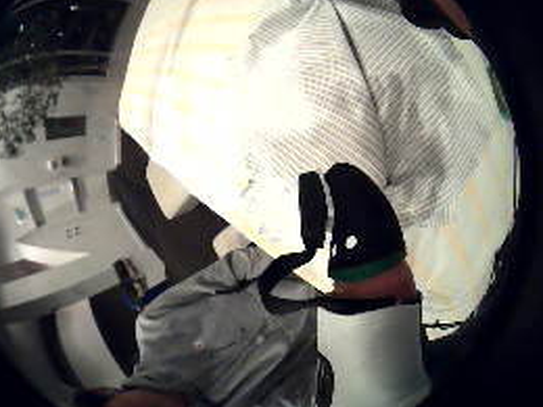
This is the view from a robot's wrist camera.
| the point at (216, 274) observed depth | 45 cm. |
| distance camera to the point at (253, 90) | 16 cm. |
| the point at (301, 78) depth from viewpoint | 13 cm. |
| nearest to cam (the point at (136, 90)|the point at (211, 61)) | The point at (211, 61). |
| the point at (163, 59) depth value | 23 cm. |
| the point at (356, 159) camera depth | 13 cm. |
